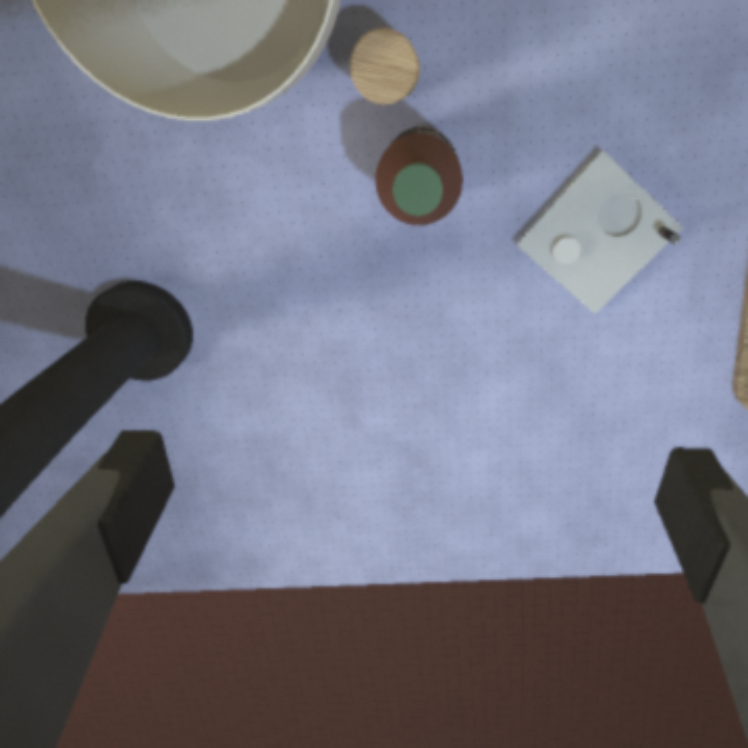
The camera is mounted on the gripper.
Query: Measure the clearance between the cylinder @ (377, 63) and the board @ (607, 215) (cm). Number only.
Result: 13.9
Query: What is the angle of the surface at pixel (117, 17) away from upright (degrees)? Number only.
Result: 23
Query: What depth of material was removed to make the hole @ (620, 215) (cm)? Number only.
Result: 0.7
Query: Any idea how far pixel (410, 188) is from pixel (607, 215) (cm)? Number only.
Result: 20.7
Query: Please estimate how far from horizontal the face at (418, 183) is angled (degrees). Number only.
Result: 0
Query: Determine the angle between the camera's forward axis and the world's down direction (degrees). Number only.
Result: 25
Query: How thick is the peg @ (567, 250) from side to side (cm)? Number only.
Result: 2.2
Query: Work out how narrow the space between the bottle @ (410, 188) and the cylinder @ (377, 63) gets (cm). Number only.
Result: 2.1
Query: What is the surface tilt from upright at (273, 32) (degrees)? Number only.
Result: 90
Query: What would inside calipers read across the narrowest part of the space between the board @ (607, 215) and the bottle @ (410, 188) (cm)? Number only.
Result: 7.0
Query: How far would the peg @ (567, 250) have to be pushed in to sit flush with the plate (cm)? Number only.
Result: 0.7
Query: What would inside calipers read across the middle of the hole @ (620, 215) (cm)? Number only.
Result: 3.5
